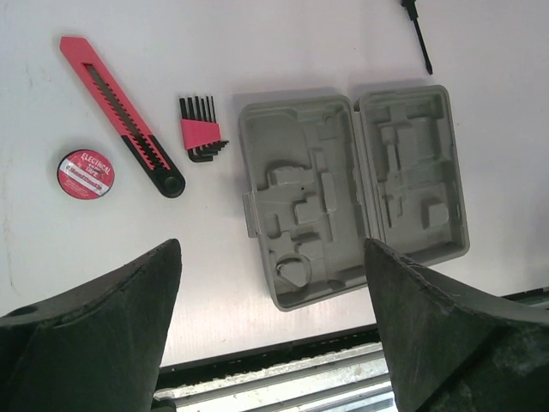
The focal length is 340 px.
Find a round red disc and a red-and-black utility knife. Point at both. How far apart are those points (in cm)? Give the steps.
Round red disc: at (84, 171), depth ≈ 27.9 cm
Red-and-black utility knife: at (81, 55), depth ≈ 27.8 cm
Gap in the image plane ≈ 9.7 cm
Depth gap = 27.9 - 27.8 = 0.1 cm
Distance = √(gap in the image plane² + depth gap²) = √(9.7² + 0.1²) = 9.7 cm
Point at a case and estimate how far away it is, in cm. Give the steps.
Position in the image: (344, 173)
Edges: (338, 96), (365, 285)
Span in the image = √((365 - 338)² + (285 - 96)²) = 191 px
Real span ≈ 20.0 cm
Depth = focal length · real span / span in the image = 340 · 20.0 / 191 = 35.6 cm
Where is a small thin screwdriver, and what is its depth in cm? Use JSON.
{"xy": [414, 15], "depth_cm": 38.7}
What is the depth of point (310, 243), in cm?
34.0
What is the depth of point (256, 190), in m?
0.316
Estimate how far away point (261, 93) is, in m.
0.338
